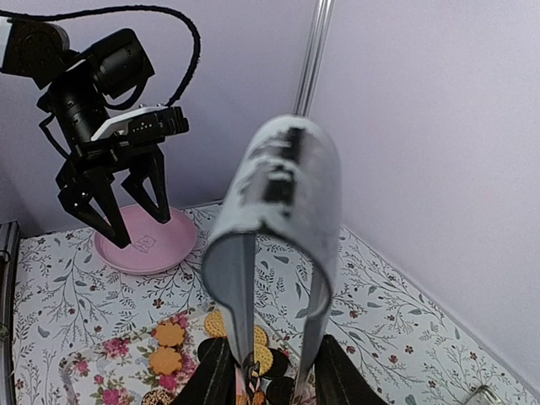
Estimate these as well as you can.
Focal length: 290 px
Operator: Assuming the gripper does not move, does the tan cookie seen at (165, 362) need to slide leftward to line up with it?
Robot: nope
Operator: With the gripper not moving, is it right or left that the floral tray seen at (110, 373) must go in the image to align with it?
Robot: right
